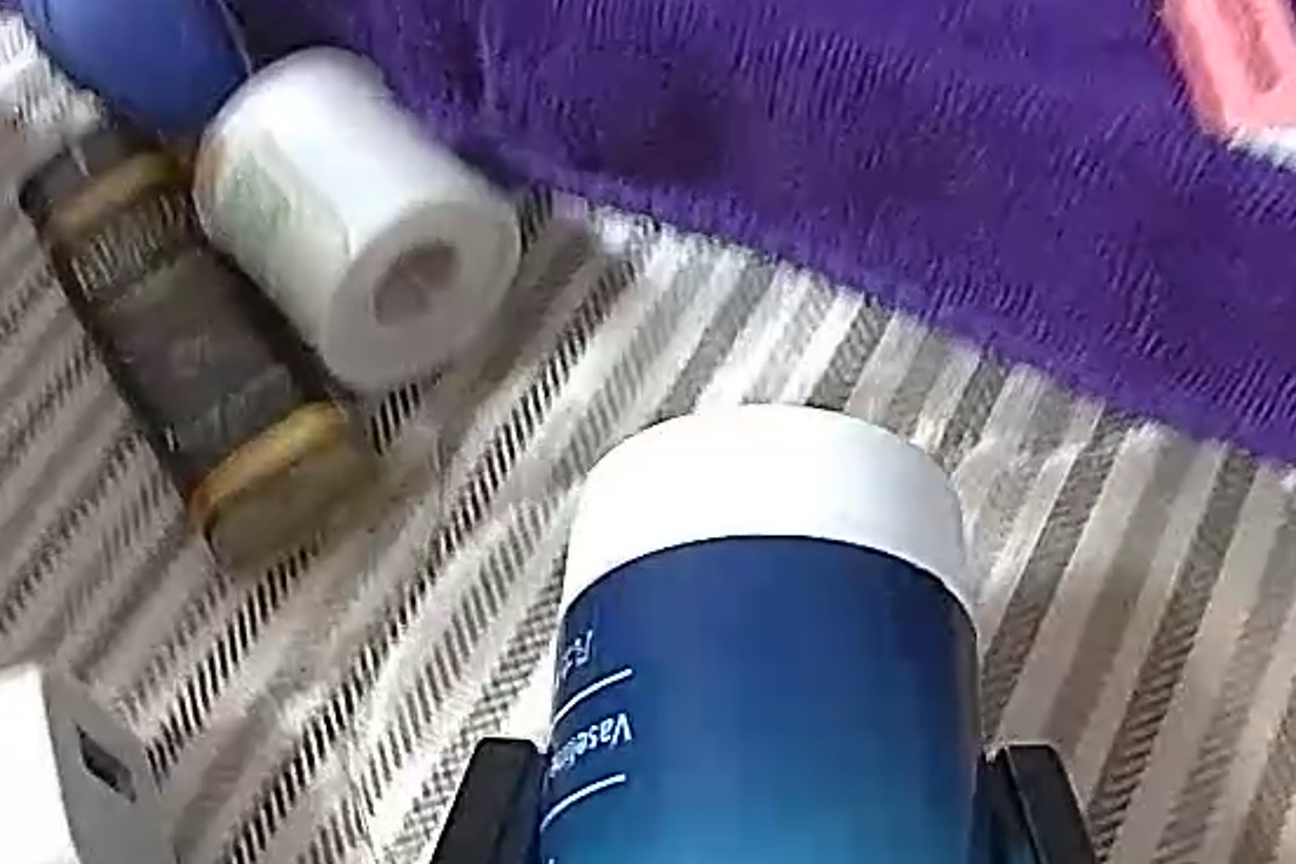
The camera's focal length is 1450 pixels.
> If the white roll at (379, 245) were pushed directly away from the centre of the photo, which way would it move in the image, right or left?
Left
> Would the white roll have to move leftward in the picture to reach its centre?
No
